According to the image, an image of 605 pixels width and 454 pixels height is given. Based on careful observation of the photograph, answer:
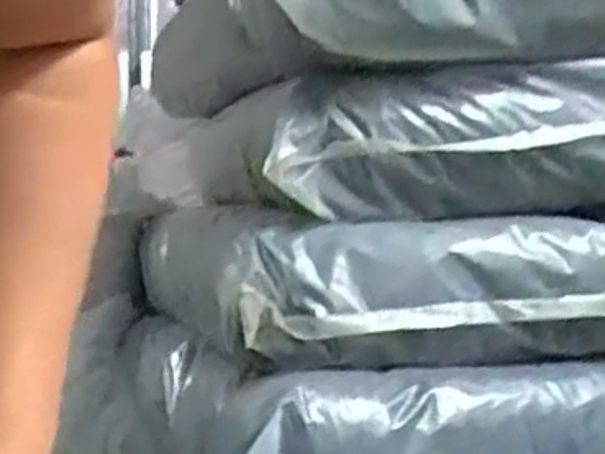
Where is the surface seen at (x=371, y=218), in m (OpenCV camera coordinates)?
(0.086, -0.010, 1.244)

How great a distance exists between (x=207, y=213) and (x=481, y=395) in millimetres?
525

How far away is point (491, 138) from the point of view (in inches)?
51.17

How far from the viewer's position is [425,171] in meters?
1.256

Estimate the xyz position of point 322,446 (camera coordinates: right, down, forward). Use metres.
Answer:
(0.022, 0.244, 1.093)

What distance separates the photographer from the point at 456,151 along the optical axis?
1.259 m

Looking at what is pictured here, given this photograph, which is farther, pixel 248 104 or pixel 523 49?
pixel 248 104

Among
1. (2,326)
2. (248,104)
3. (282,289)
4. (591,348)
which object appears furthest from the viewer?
(248,104)

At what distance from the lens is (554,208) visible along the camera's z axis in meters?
1.341

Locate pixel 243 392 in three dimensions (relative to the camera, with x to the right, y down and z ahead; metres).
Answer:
(-0.074, 0.207, 1.229)

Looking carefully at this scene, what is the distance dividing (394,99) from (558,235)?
0.915 ft

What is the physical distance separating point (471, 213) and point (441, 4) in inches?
10.31

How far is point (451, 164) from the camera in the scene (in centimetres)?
125.2

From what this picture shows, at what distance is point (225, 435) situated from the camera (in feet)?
4.038

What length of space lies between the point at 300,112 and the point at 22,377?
2.992ft

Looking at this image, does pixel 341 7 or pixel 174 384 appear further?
pixel 174 384

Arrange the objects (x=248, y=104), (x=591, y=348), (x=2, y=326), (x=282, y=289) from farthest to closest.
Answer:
(x=248, y=104)
(x=591, y=348)
(x=282, y=289)
(x=2, y=326)

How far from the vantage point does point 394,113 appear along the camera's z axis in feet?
4.240

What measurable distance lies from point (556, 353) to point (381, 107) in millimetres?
389

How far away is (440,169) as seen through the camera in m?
1.253

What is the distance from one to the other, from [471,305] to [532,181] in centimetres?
19.3

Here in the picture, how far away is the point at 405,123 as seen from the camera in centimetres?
128.5

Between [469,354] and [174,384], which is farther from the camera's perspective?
[174,384]
